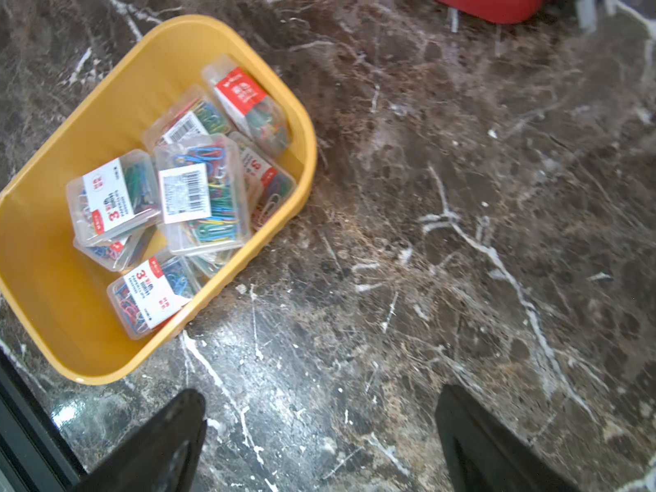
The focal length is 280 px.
(1) What margin of depth does the spot at column 80, row 38 have over the spot at column 139, row 65, in inches? No need to be exact. Digits only.
Solution: 3
(2) Determine the distance from the storage box at pixel column 39, row 277 to the paper clips at pixel column 201, row 192. Use inches. No need to be exact. Digits only.
Solution: 6
(3) what depth is the spot at column 209, row 197 at
Use inches. No need to be exact. Digits only.
Solution: 7
(4) Given 10 inches, is the paper clips at pixel column 201, row 192 nearer the camera than that?
Solution: Yes
(5) What's the range from the camera to the storage box at pixel column 39, row 277, in inches? No need to be exact. Digits only.
Solution: 8
